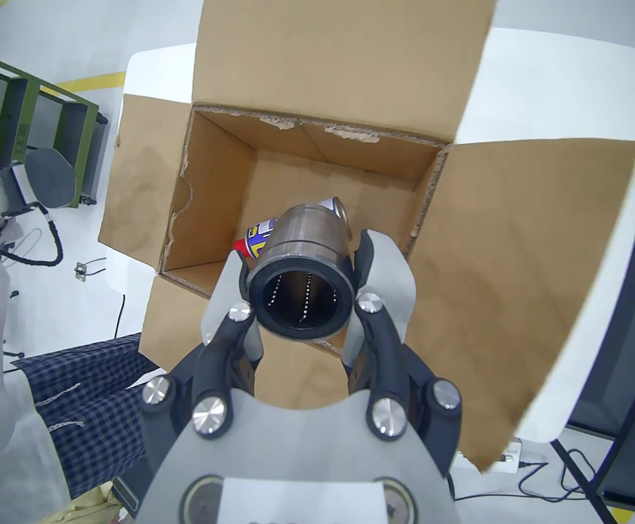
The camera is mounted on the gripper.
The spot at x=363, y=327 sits 3 in from the camera.
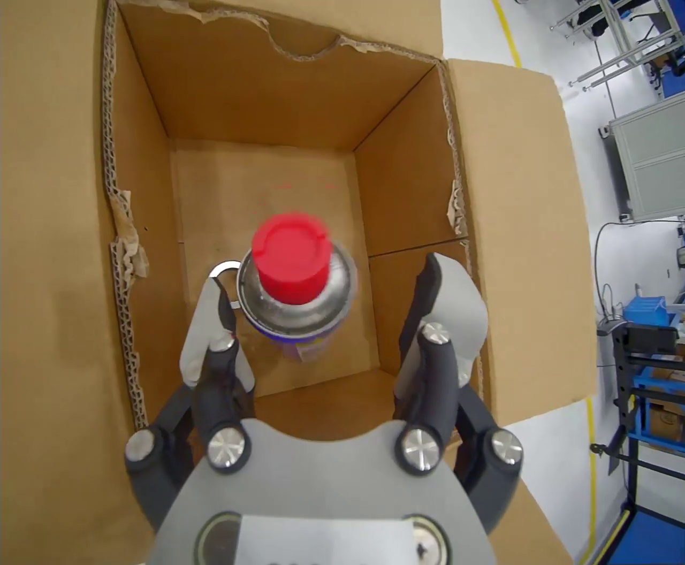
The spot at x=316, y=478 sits 2 in from the camera.
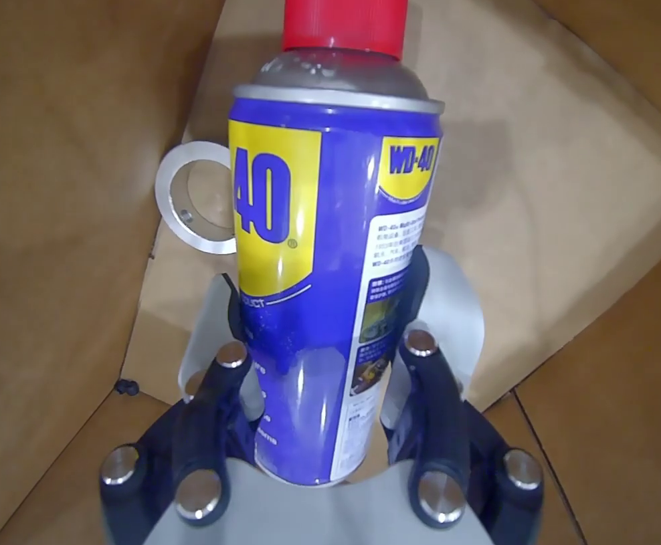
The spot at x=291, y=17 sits 3 in from the camera.
